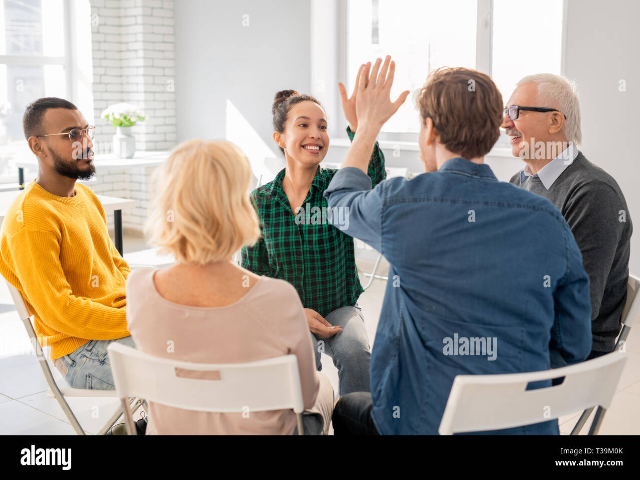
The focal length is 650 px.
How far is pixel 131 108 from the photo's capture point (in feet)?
20.6

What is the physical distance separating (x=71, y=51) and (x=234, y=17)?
184cm

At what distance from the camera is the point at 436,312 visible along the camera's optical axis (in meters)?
1.40

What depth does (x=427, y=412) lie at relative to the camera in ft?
4.69

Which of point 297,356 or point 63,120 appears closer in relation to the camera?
point 297,356

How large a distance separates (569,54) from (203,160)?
3682mm

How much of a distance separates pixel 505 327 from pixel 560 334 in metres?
0.20

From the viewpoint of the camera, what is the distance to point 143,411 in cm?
281

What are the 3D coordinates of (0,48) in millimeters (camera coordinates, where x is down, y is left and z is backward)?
(-1825, 3047, -6239)

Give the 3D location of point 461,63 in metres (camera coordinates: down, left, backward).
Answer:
(-1.38, -1.11, -5.12)

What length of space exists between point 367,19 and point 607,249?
428 cm

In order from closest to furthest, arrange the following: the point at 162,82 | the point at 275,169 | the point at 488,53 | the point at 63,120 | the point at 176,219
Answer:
the point at 176,219, the point at 63,120, the point at 488,53, the point at 275,169, the point at 162,82

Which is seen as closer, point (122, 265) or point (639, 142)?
point (122, 265)

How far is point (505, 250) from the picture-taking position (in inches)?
53.4

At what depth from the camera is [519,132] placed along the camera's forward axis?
228 cm

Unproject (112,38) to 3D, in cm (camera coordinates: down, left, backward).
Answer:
(-211, 217, -685)

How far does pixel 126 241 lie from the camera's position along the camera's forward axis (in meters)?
6.70

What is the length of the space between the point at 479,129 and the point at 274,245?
107 cm

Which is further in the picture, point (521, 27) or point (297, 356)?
point (521, 27)

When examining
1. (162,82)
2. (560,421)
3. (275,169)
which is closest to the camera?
(560,421)

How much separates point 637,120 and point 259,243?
9.68ft

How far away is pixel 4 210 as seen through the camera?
367 centimetres
